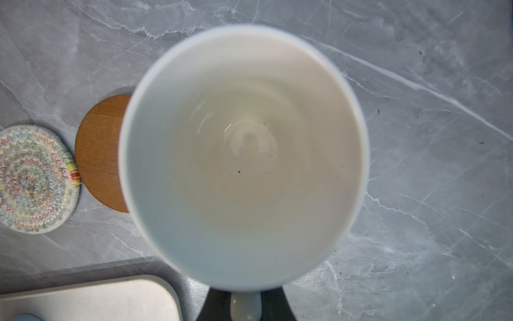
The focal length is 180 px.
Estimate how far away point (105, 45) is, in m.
0.181
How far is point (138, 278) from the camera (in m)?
0.187
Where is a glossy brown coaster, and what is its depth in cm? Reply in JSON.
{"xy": [100, 126], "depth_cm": 17.6}
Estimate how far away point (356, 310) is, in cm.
19.5
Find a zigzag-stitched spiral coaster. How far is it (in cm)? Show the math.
Position in the image: (40, 177)
Endpoints: (40, 127), (40, 233)
Span in the image = 233 − 127 = 106 px
Physical span ≈ 10.4 cm
Depth = focal length × physical span / span in the image = 180 × 10.4 / 106 = 17.7 cm
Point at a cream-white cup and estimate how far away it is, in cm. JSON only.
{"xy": [244, 262], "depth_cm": 7.1}
